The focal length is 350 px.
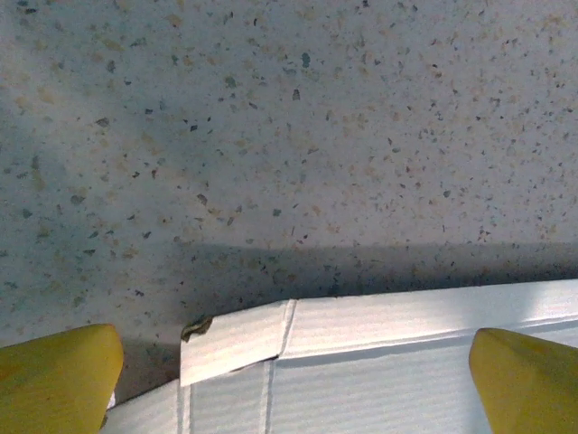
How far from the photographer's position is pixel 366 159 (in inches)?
5.16

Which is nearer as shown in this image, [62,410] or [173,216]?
[62,410]

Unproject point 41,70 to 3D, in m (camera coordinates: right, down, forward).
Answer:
(-0.067, -0.040, 0.094)

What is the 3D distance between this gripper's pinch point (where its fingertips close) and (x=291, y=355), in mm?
42

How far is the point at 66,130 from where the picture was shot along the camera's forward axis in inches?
3.87

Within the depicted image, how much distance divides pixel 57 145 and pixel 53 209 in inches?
0.72

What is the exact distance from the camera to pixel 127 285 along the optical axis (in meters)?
0.111

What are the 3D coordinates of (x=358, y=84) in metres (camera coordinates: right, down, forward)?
(0.025, -0.047, 0.125)

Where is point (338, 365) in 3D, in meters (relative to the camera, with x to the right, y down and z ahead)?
(0.020, 0.059, 0.140)

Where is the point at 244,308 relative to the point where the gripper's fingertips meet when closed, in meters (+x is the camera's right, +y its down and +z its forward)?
(-0.017, -0.001, 0.032)

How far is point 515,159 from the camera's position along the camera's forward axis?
15.6 centimetres

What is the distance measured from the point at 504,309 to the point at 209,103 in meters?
0.157

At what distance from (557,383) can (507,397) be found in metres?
0.018

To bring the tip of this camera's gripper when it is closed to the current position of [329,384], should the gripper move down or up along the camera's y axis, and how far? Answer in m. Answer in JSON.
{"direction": "down", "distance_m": 0.033}

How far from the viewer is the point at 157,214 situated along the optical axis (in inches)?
4.34

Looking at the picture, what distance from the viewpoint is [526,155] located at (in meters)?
0.158

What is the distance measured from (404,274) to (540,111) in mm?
97

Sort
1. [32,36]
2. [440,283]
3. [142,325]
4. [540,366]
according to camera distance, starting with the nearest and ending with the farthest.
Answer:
[540,366] < [32,36] < [142,325] < [440,283]

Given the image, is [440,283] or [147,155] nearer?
[147,155]

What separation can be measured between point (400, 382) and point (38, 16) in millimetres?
180

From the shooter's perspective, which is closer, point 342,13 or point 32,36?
point 32,36

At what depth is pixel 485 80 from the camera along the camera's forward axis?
143 mm

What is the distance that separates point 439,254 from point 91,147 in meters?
0.136

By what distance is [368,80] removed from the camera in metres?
0.126

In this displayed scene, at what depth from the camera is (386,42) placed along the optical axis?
0.126m

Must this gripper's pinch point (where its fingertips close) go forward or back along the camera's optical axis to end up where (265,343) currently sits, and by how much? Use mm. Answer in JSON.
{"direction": "forward", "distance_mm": 31}

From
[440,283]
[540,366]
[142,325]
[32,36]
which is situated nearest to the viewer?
[540,366]
